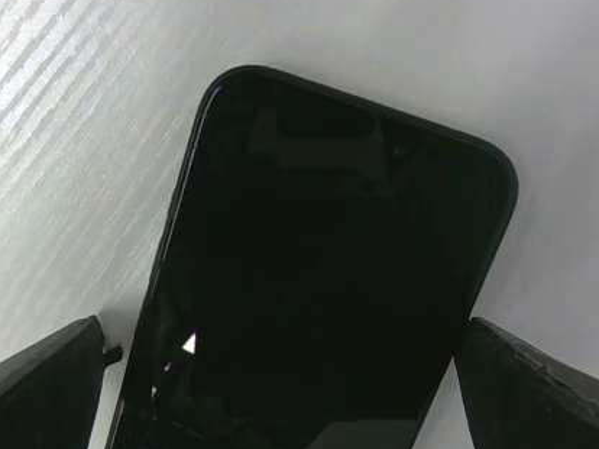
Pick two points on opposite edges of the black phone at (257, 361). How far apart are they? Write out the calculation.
Real size ≈ 7.2 cm
Opposite edges: (138, 323), (423, 414)
Size in the image = √((423 − 138)² + (414 − 323)²) = 299 px
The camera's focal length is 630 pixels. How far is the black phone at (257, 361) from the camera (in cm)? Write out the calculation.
Distance from the camera = focal length × real size / size in the image = 630 × 7.2 / 299 = 15.2 cm
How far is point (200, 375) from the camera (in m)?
0.15
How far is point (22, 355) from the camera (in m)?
0.12
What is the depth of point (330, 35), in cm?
13.5
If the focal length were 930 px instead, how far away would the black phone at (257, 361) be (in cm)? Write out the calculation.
Distance from the camera = focal length × real size / size in the image = 930 × 7.2 / 299 = 22.4 cm
